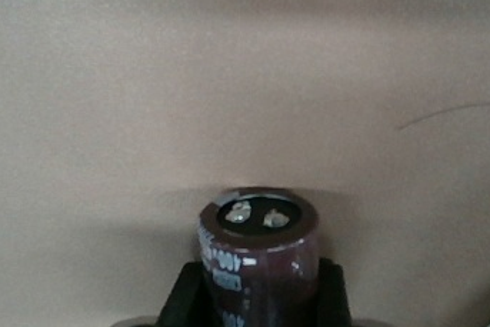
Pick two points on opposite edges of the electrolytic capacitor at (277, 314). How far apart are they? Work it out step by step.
True size ≈ 2.5 cm
Edges: (215, 314), (315, 314)
Size in the image = 315 − 215 = 100 px
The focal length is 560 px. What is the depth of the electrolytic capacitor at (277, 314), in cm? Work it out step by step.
Depth = focal length × true size ÷ size in the image = 560 × 2.5 ÷ 100 = 14.0 cm
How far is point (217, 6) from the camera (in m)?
0.135
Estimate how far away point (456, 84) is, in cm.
14.0
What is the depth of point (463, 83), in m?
0.140
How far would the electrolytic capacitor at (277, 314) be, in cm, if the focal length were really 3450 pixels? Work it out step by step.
Depth = focal length × true size ÷ size in the image = 3450 × 2.5 ÷ 100 = 86.2 cm
